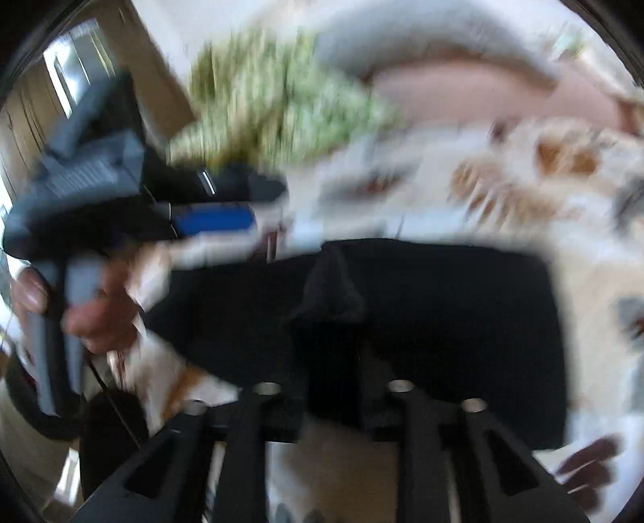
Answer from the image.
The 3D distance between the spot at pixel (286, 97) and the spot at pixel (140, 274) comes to 52.6cm.
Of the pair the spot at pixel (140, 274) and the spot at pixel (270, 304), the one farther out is the spot at pixel (140, 274).
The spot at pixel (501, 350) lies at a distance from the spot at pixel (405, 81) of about 56.7cm.
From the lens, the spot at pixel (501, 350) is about 10.0cm away.
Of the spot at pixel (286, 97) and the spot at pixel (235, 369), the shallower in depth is the spot at pixel (235, 369).
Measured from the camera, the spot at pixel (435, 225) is 21.2cm away.
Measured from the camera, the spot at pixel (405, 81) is 40.2cm away.
